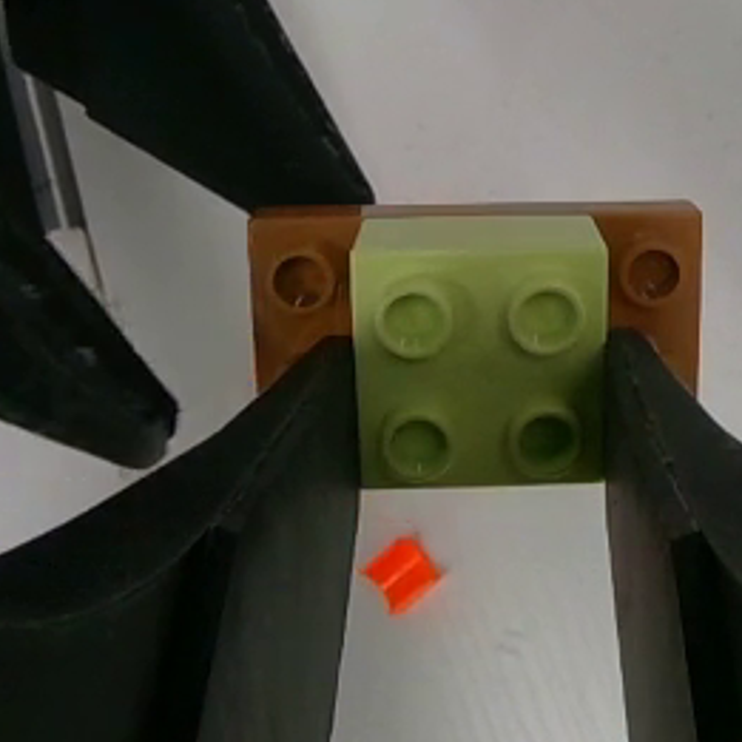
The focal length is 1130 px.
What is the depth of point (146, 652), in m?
0.063
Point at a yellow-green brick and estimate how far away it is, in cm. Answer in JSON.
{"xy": [479, 316], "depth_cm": 13.8}
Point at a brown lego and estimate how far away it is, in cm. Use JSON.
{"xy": [655, 234], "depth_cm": 15.7}
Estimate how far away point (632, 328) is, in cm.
15.8
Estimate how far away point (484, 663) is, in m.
0.317
